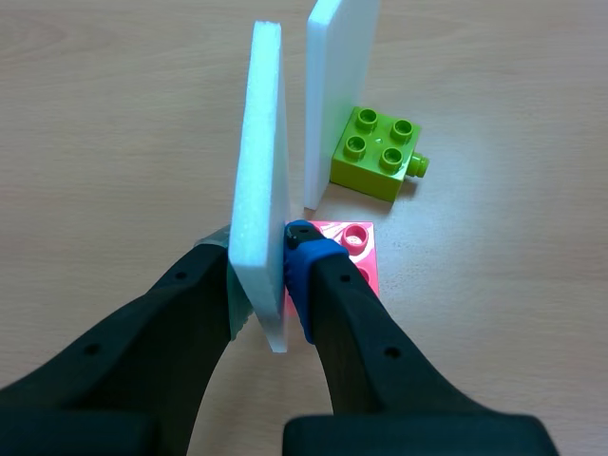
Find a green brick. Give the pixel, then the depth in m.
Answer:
(375, 151), 0.162 m

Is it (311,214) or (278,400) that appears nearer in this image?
(278,400)

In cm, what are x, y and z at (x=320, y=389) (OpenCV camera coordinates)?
(0.4, 6.4, 14.6)

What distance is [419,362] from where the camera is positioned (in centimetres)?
6.3

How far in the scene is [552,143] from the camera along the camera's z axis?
190mm

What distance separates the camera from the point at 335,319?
0.264 ft

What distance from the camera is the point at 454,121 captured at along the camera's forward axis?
198 millimetres

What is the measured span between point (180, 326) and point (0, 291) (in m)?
0.138

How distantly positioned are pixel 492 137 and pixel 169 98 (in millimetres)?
177

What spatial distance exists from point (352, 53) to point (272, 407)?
0.133m

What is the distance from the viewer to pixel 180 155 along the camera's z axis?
7.60 inches

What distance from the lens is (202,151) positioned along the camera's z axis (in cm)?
19.4

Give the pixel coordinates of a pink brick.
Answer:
[355,256]

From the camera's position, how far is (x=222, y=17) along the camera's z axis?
236 millimetres

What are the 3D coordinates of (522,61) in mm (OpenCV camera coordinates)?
(124, -96, 215)

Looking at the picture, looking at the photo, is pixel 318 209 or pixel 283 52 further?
pixel 283 52

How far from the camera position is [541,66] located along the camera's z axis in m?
0.212

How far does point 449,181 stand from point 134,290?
0.156 m

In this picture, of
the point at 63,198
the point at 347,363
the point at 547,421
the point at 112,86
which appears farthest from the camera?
the point at 112,86
